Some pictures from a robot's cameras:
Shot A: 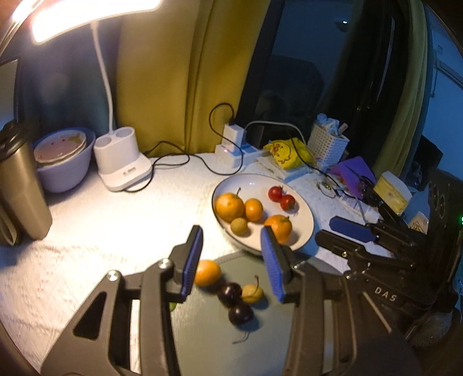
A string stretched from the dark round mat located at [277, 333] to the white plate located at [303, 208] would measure 223 millimetres.
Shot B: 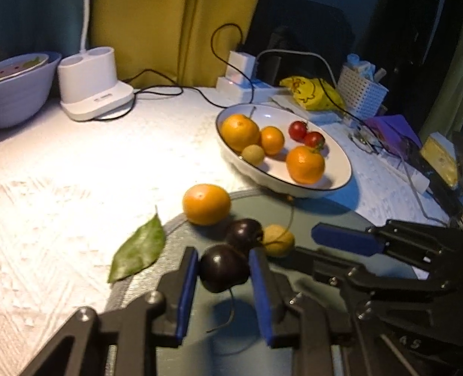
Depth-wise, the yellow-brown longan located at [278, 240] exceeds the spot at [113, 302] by 45 millimetres.
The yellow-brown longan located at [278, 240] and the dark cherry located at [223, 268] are 64 millimetres apart.
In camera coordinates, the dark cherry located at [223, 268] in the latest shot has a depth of 110 millimetres.
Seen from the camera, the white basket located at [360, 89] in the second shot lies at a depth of 428 millimetres.
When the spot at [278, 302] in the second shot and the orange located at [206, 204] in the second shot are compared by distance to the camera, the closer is the spot at [278, 302] in the second shot.
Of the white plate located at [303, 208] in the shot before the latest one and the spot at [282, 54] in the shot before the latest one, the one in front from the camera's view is the white plate located at [303, 208] in the shot before the latest one.
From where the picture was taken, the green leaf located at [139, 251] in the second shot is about 149 millimetres away.
